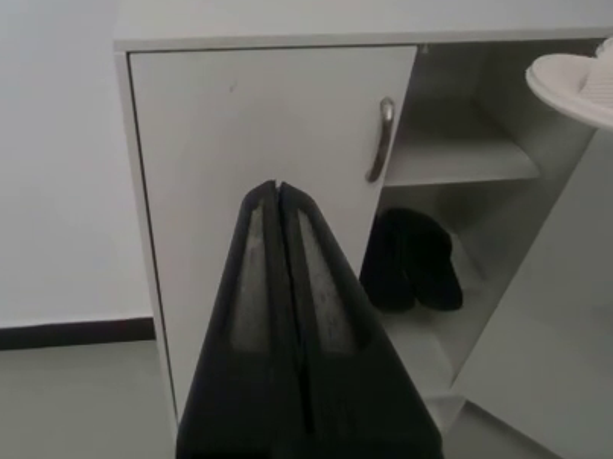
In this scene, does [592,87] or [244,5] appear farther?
[244,5]

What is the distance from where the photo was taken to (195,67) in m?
0.35

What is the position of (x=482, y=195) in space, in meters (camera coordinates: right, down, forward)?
(0.240, -0.048, 0.729)

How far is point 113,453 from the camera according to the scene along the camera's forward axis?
2.616 feet

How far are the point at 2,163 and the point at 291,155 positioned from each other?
456 millimetres

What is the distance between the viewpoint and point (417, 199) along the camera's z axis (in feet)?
2.77

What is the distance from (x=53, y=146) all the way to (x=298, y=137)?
1.327ft

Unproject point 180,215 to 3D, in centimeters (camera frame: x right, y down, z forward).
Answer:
(-11.3, -1.3, 43.5)

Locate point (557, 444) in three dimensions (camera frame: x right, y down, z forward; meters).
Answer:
(0.349, 0.302, 0.759)

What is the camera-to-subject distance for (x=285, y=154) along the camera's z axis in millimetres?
421

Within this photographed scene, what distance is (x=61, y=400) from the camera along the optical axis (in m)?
0.84

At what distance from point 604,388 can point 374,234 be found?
0.33 m

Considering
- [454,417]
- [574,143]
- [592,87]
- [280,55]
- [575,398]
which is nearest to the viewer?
[592,87]

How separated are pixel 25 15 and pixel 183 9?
281 millimetres

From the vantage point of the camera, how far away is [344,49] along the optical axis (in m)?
0.37

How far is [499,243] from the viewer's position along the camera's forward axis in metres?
0.69

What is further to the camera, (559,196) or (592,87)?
(559,196)

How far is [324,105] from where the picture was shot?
400 mm

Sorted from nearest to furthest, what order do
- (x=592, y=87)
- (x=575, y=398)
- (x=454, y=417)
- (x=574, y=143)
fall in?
(x=592, y=87), (x=574, y=143), (x=575, y=398), (x=454, y=417)

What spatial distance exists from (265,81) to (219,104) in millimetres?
38

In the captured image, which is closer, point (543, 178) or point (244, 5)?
point (244, 5)

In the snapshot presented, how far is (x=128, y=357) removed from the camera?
91.2 cm

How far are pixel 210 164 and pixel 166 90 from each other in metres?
0.08
